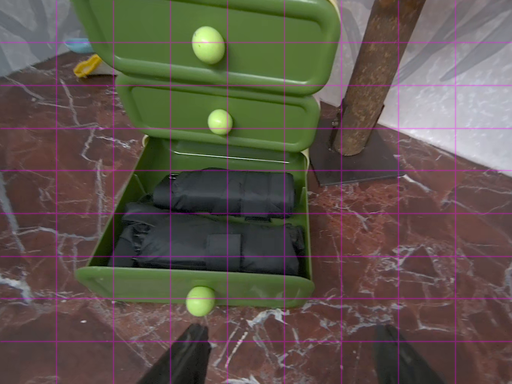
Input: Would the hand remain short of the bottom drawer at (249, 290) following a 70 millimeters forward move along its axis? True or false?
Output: true
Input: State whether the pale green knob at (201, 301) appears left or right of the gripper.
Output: I'd say left.
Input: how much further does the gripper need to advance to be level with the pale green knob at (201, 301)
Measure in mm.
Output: Approximately 90 millimeters.
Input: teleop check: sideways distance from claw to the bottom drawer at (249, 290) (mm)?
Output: It comes to 37 millimeters to the left.
